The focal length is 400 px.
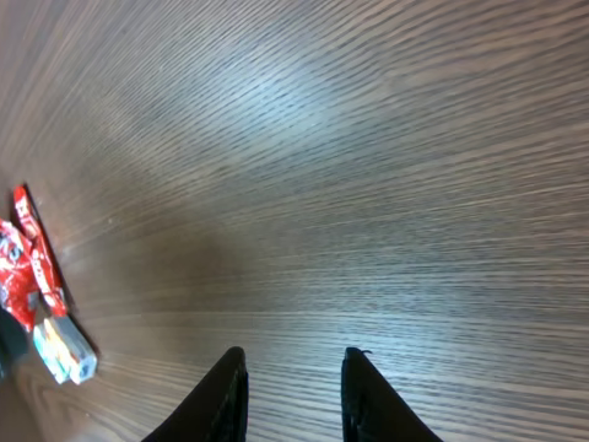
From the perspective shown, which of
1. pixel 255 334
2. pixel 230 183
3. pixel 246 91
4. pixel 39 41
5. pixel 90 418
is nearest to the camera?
pixel 246 91

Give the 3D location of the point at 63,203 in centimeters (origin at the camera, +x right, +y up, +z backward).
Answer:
(-22.5, 1.7, -38.4)

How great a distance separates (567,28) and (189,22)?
0.554 feet

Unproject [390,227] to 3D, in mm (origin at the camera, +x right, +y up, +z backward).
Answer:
(41, -3, -171)

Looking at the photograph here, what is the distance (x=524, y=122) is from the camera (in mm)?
128

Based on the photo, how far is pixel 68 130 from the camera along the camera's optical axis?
33.0cm

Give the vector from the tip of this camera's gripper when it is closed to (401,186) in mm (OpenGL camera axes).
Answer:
(44, 49, -67)

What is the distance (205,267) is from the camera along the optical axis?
0.875 feet

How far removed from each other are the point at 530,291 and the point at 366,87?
3.85 inches

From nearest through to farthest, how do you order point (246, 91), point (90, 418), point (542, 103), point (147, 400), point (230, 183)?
point (542, 103), point (246, 91), point (230, 183), point (147, 400), point (90, 418)

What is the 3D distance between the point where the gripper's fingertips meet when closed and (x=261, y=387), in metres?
0.193

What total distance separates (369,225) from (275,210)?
5.5 cm

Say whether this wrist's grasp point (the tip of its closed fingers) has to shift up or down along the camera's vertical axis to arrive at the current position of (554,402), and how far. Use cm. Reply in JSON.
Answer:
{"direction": "down", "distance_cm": 3.4}

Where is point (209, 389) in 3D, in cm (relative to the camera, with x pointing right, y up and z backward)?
(-1.5, -3.0, -7.1)

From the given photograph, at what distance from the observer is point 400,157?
0.518ft

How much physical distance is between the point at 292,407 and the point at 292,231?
12.4 centimetres

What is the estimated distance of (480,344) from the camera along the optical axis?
0.162 m

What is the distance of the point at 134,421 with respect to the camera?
1.496 feet

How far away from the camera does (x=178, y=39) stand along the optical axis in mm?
214

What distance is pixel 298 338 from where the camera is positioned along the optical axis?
0.230 metres

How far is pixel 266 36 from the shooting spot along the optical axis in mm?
179

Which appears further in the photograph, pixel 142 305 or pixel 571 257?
pixel 142 305

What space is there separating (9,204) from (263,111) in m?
0.455

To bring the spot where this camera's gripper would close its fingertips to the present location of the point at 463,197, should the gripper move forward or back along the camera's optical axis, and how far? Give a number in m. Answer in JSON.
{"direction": "forward", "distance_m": 0.053}

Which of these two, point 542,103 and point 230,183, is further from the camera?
point 230,183

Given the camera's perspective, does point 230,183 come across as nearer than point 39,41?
Yes
